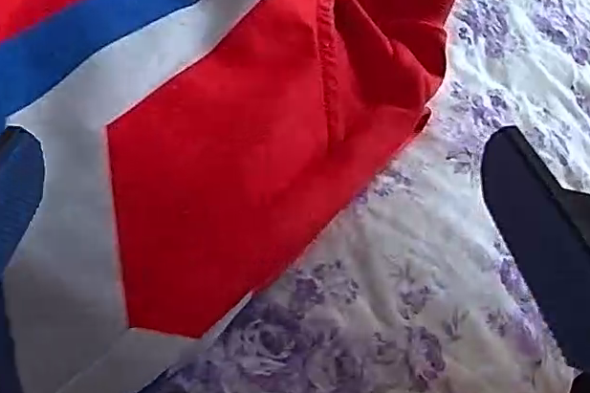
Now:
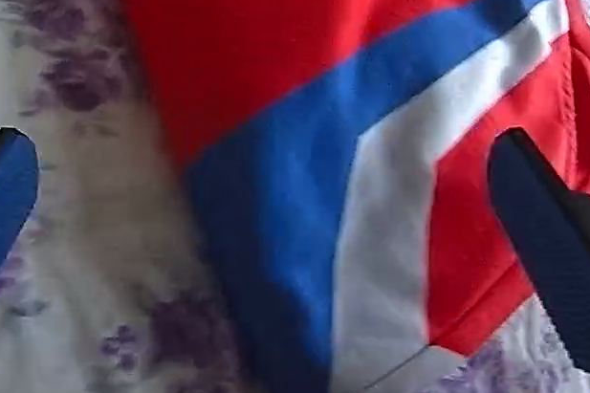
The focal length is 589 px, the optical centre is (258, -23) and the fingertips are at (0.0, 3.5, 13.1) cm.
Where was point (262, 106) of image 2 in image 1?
out of view
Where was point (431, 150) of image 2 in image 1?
[99, 125]
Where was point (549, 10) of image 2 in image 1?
out of view
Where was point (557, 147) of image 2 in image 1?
[310, 81]
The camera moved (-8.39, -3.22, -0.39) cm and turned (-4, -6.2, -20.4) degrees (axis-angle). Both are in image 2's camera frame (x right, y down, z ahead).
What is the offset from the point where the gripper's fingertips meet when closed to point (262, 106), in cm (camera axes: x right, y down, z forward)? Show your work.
In image 1: out of view, so can't triangulate
Estimated depth ≈ 14.4 cm
Right of the camera = (x - centre x) × depth / focal length = (262 - 258) × 14.4 / 589 = 0.1 cm
Down from the camera = (y - centre y) × depth / focal length = (106 - (-23)) × 14.4 / 589 = 3.2 cm
From the fingertips = (right, down, depth) - fingertips = (0.1, 3.2, 14.4) - (0.0, 3.5, 13.1) = (0.1, -0.3, 1.3) cm
Between the fingers? maybe
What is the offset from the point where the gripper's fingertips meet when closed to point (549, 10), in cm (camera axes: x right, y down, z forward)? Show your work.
In image 1: out of view, so can't triangulate
Estimated depth ≈ 23.3 cm
Right of the camera ≈ 12.6 cm
Down from the camera ≈ 1.5 cm
From the fingertips = (right, down, depth) - fingertips = (12.6, 1.5, 23.3) - (0.0, 3.5, 13.1) = (12.6, -2.0, 10.2) cm
Between the fingers? no
